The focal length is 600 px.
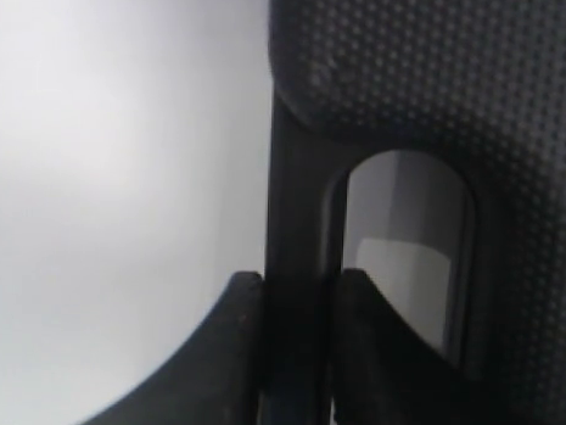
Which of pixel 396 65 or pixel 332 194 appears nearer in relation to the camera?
pixel 396 65

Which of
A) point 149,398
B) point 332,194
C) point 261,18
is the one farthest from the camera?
point 261,18

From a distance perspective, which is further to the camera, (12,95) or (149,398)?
(12,95)

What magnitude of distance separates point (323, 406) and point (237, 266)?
56 mm

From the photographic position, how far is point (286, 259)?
0.380 ft

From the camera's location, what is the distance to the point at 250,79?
0.155 meters

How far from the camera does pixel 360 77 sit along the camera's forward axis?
94 mm

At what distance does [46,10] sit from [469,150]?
12.4 centimetres

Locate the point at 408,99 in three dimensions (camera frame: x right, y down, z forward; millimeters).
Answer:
(20, -18, 94)

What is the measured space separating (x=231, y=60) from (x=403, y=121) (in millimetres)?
72

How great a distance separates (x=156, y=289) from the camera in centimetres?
17.5

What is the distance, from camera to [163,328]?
0.581ft

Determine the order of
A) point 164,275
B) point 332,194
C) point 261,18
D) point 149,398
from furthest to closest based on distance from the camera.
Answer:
point 164,275, point 261,18, point 332,194, point 149,398

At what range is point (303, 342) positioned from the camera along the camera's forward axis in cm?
11.8

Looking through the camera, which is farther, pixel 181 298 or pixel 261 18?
pixel 181 298

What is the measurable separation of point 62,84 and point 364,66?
105 mm

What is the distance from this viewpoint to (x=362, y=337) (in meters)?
0.090

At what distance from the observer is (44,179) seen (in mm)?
174

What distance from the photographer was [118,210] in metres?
0.171

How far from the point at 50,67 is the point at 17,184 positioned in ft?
0.118

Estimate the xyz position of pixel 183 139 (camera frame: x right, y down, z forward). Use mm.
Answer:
(-27, -20, 162)

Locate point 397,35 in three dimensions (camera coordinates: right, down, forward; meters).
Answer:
(0.018, -0.027, 0.092)

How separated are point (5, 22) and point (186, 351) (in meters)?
0.124
